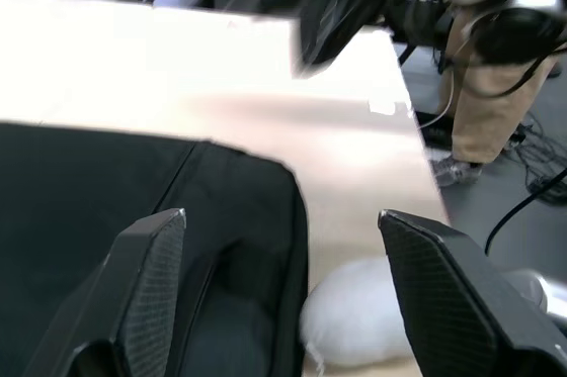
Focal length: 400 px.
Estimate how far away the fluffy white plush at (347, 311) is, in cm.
23.5
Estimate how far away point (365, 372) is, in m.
0.198
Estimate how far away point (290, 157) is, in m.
0.337
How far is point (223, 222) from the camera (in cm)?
26.7
